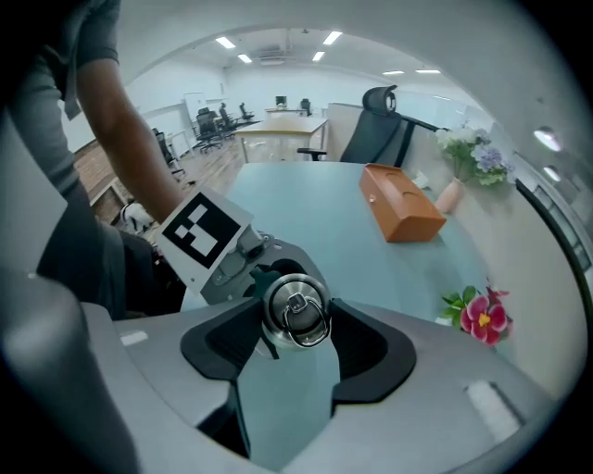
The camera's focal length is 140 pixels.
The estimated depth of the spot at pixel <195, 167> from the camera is 261.0 cm.
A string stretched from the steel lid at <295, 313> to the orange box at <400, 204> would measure 33.1 cm.
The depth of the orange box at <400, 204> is 28.1 cm.
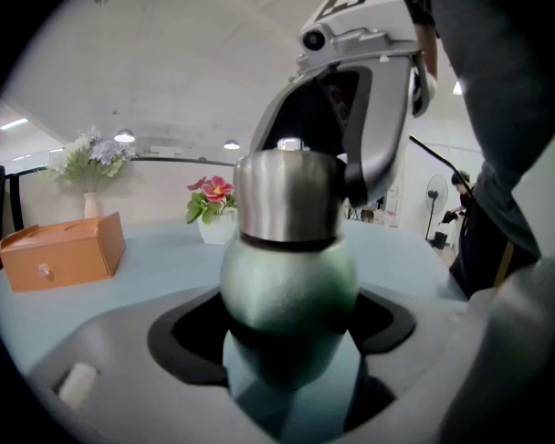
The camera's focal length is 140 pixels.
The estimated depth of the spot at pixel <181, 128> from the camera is 365.9 cm.
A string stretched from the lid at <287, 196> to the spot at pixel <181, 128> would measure 589.8 cm.
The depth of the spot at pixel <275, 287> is 7.0 cm.
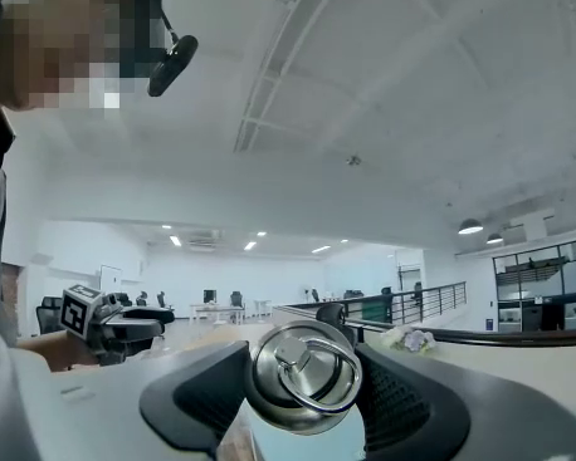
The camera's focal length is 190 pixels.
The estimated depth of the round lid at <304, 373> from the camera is 7.8 cm.
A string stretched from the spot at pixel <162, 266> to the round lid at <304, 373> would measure 707.4 cm.
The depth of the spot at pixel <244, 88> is 192.8 cm.
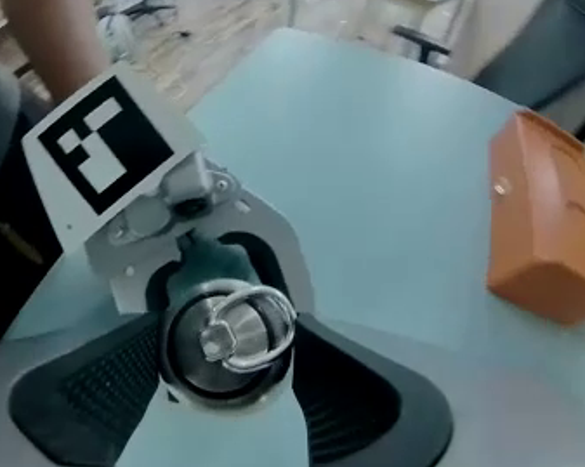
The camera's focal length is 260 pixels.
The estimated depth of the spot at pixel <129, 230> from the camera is 13.1 cm.
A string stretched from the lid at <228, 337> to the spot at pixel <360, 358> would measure 4.6 cm.
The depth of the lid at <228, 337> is 9.0 cm.
